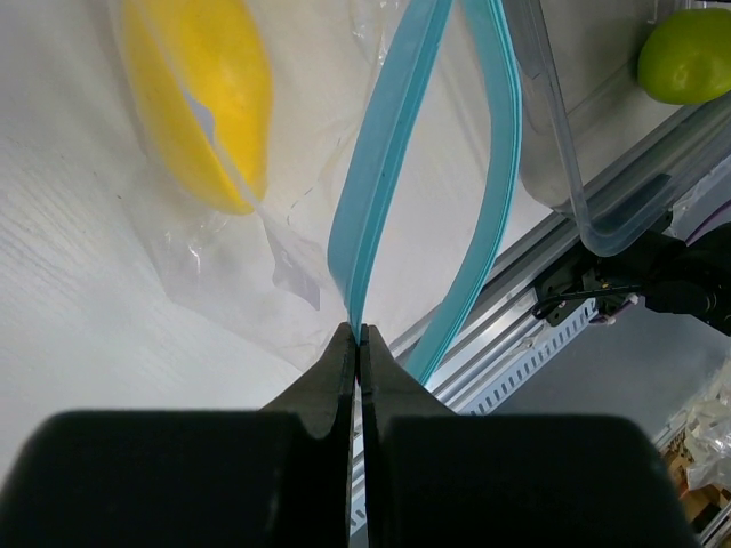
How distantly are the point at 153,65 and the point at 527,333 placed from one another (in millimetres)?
402

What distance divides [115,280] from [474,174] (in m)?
0.266

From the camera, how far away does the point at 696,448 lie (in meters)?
0.748

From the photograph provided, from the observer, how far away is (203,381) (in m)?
0.310

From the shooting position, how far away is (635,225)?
33.5 centimetres

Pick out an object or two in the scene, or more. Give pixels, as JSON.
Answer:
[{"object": "zipper", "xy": [383, 171]}, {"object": "yellow fruit", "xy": [207, 103]}]

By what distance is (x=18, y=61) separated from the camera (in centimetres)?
20.4

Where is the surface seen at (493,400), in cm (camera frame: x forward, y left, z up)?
(48.0, -13.7, -13.2)

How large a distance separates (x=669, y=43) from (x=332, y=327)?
351 millimetres

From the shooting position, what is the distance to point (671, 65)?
35.6 centimetres

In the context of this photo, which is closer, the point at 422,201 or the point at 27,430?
the point at 27,430

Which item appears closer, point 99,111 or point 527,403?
point 99,111

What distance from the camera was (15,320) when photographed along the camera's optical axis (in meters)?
0.241

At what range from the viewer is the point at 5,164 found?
0.215 meters

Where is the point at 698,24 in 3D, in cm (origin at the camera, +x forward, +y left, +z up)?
(34.2, -25.7, 19.7)

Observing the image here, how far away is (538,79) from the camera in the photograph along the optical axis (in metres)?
0.238

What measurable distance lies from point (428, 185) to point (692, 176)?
33.0cm
